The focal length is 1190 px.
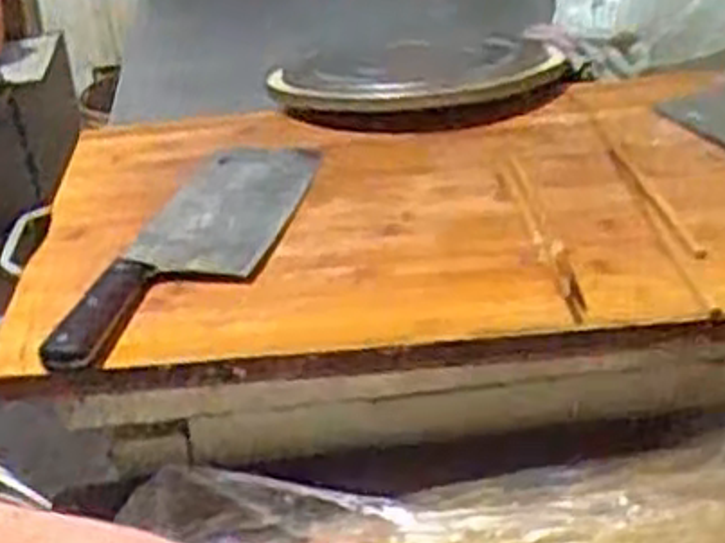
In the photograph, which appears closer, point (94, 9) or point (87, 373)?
point (87, 373)

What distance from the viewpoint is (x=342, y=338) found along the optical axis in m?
0.712

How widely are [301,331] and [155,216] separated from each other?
202 mm

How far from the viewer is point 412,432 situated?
31.74 inches

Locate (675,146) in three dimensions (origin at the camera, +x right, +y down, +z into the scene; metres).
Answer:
(0.232, -0.093, 0.898)

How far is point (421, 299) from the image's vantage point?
73.7cm

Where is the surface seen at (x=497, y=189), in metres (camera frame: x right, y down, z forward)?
(0.097, -0.059, 0.864)

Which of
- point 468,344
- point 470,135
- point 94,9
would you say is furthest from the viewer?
point 94,9

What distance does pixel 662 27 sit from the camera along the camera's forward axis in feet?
3.477

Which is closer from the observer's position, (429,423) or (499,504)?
(499,504)

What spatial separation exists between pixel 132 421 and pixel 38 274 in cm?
13.6

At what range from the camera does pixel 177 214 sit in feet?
2.849

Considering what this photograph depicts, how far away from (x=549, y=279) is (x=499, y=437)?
0.445 ft

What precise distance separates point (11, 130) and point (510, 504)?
143.8 centimetres

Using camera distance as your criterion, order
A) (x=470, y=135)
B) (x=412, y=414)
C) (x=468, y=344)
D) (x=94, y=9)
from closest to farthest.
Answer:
(x=468, y=344) < (x=412, y=414) < (x=470, y=135) < (x=94, y=9)

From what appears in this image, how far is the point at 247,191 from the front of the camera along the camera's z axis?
34.78 inches

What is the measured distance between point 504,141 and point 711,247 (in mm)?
222

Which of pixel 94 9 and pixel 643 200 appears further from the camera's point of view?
pixel 94 9

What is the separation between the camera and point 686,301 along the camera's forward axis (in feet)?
2.292

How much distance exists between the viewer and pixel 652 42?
1.062 m

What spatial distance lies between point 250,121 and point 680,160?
0.350 meters

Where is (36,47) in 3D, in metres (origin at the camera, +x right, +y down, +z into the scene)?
(-0.575, -0.396, 2.079)

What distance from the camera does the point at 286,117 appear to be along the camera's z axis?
100.2 centimetres
